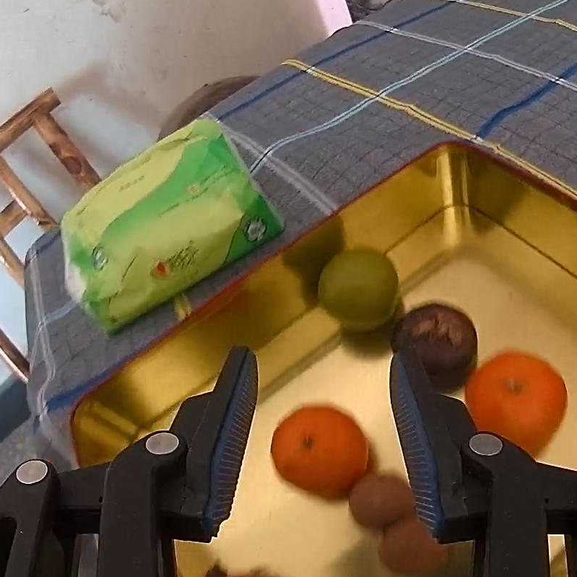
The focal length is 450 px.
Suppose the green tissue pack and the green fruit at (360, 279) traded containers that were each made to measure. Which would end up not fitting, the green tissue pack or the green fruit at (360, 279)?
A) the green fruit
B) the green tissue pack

B

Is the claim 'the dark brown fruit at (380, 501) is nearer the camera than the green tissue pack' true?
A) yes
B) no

A

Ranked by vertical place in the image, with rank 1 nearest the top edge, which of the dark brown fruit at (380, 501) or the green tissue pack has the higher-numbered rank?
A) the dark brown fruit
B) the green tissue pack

A

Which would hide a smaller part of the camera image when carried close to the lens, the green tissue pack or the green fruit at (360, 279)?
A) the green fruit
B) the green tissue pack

A

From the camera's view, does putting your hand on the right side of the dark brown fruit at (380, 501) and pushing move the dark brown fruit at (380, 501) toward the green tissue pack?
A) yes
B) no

A

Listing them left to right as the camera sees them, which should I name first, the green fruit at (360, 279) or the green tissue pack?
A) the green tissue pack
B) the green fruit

A

